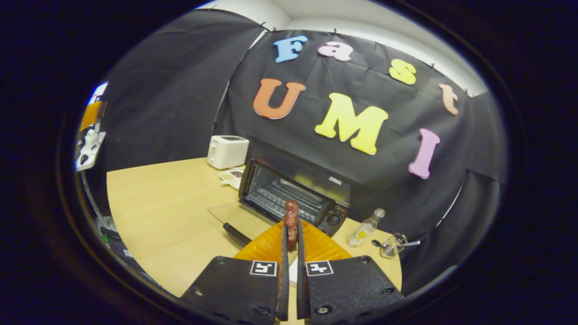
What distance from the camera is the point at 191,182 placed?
505mm

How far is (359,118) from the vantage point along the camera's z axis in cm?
67.7

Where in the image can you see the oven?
(293, 195)

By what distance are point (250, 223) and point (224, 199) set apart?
15.6cm

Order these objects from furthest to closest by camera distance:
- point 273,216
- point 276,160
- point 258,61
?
point 258,61, point 276,160, point 273,216

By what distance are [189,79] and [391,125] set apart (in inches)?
48.07

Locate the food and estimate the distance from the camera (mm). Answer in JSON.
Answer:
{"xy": [291, 221], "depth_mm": 127}

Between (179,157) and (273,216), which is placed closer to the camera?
(273,216)

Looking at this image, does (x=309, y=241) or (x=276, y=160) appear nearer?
(x=309, y=241)

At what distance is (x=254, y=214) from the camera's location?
475 millimetres

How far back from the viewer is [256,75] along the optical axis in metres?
0.810

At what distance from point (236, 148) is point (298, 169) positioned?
0.402 metres

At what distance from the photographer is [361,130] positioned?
2.233 ft

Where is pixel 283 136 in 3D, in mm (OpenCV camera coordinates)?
(-42, -194, 826)

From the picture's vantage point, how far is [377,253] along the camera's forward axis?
0.411 meters

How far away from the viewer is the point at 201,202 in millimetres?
424

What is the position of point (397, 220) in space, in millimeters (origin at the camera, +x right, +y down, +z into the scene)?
(644, 375, 633)

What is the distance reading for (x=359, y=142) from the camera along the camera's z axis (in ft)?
2.268

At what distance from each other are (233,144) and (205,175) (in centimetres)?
22.6
